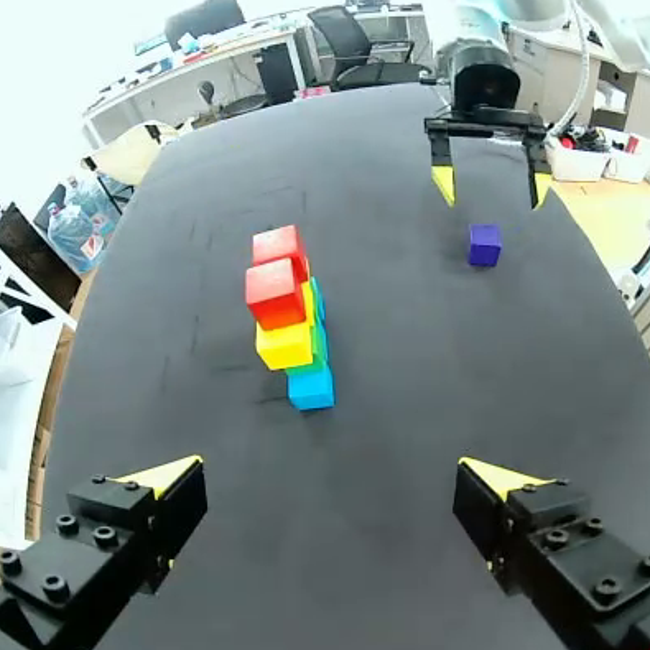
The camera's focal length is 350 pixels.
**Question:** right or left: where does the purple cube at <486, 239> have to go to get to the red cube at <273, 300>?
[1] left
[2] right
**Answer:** 1

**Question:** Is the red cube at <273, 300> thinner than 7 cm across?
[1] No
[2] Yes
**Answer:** 2

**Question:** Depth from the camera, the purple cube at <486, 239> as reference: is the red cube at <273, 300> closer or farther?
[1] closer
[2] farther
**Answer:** 1

